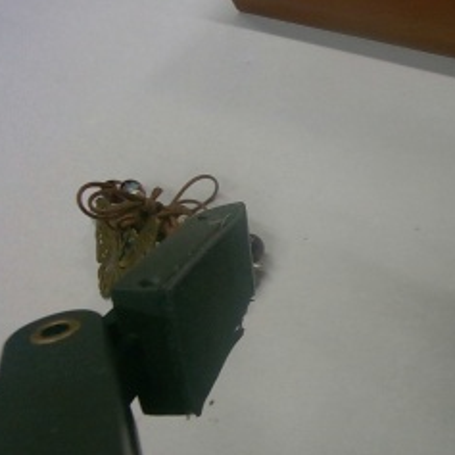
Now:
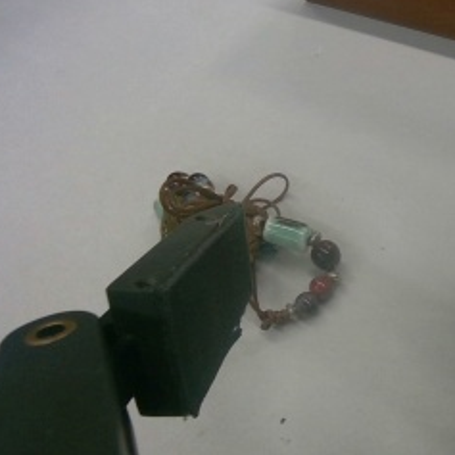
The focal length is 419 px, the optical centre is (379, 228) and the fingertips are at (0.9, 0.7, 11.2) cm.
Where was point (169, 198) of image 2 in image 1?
[102, 205]
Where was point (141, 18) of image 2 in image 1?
[78, 34]
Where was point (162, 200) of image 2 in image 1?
[91, 207]
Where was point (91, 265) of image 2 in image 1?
[31, 275]
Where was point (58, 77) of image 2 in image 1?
out of view
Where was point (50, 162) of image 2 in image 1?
out of view
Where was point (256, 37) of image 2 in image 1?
[190, 48]
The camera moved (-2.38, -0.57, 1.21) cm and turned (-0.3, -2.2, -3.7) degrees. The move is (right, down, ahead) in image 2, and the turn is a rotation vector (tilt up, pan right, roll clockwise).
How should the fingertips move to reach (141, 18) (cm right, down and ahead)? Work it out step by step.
Match in image 1: (78, 34)
Lens distortion: small
Corrected for the turn = (78, 34) rotated by (0.3, 2.2, 3.7) degrees = (114, 18)
Shift in x = 114 - 141 = -27 px
Pixels from centre = 114 - 379 = -265 px
Depth = (focal length × move right - pixels from centre × move ahead) / shift = (419 × (-2.38) - (-265) × 1.21) / (-27) = (-997.22 - (-320.65)) / (-27) = -676.57 / (-27) = 25.1 cm
Right of the camera ≈ -14.5 cm
Down from the camera ≈ -12.8 cm
From the fingertips = (right, down, depth) - fingertips = (-14.5, -12.8, 25.1) - (0.9, 0.7, 11.2) = (-15.4, -13.5, 13.9) cm
If I closed now, would that point be between the fingertips? no
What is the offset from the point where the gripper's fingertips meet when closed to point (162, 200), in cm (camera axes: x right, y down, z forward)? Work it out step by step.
Match in image 1: (91, 207)
Lens distortion: small
Corrected for the turn = (91, 207) rotated by (0.3, 2.2, 3.7) degrees = (116, 188)
Shift in x = 116 - 162 = -46 px
Pixels from centre = 116 - 379 = -263 px
Depth = (focal length × move right - pixels from centre × move ahead) / shift = (419 × (-2.38) - (-263) × 1.21) / (-46) = (-997.22 - (-318.23)) / (-46) = -678.99 / (-46) = 14.8 cm
Right of the camera = (x - centre x) × depth / focal length = (162 - 379) × 14.8 / 419 = -7.7 cm
Down from the camera = (y - centre y) × depth / focal length = (200 - 228) × 14.8 / 419 = -1.0 cm
From the fingertips = (right, down, depth) - fingertips = (-7.7, -1.0, 14.8) - (0.9, 0.7, 11.2) = (-8.6, -1.7, 3.6) cm
If I closed now, would that point be between the fingertips? no
